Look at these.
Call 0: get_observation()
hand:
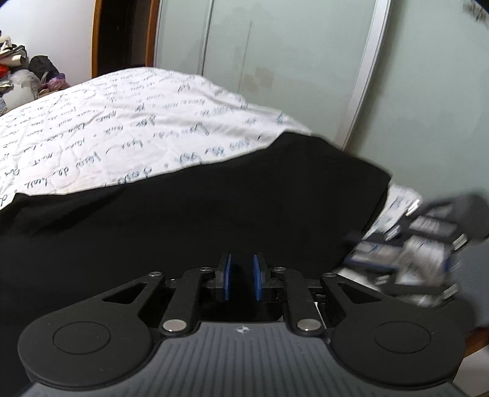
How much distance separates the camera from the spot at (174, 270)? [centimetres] 14.9 cm
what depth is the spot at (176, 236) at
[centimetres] 17.0 cm
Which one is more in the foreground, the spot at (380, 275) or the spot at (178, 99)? the spot at (380, 275)
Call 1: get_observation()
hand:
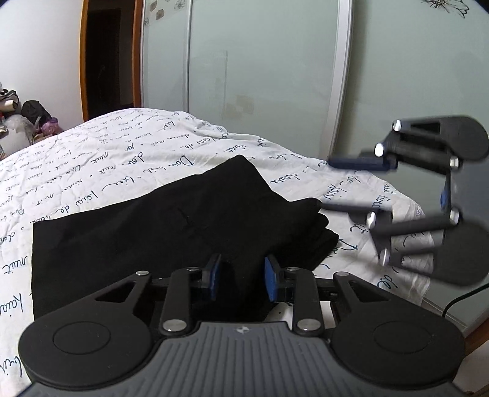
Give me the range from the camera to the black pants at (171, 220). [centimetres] 21.6 cm
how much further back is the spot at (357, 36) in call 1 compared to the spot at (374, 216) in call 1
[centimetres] 27.9 cm
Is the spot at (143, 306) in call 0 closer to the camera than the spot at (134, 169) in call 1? yes
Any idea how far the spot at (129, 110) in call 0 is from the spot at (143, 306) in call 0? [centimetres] 39.8 cm
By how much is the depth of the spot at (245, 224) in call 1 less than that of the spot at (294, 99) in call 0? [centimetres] 40.9 cm
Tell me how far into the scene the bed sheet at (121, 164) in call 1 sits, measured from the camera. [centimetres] 34.9 cm
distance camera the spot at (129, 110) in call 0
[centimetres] 35.8 cm
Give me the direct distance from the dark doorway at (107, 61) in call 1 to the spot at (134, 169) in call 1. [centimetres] 321.9 cm
